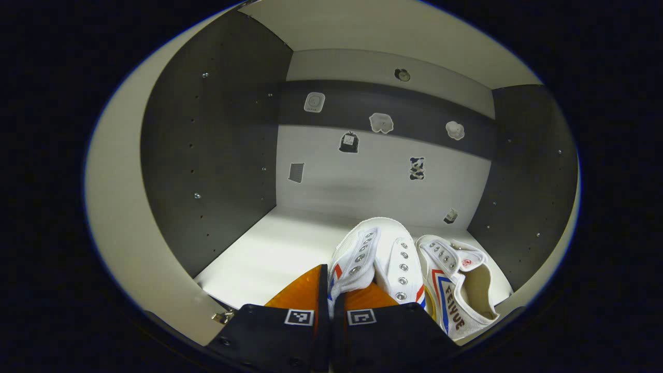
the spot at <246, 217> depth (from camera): 25.4 cm
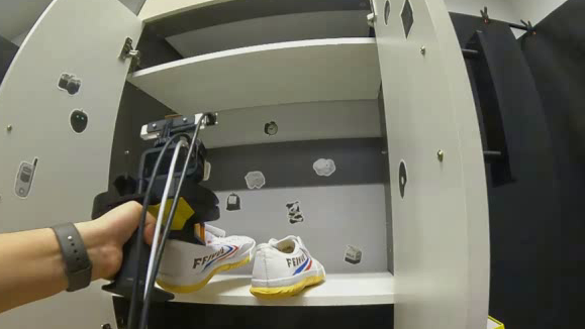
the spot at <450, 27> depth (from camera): 19.3 cm
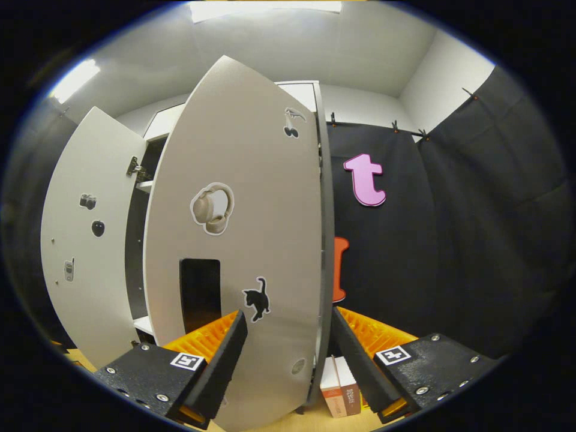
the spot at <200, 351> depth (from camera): 7.4 cm
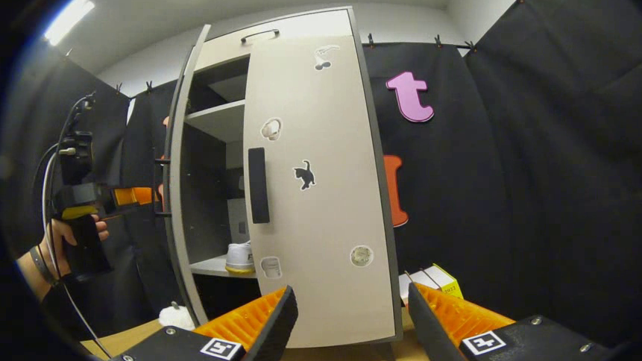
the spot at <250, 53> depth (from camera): 53.8 cm
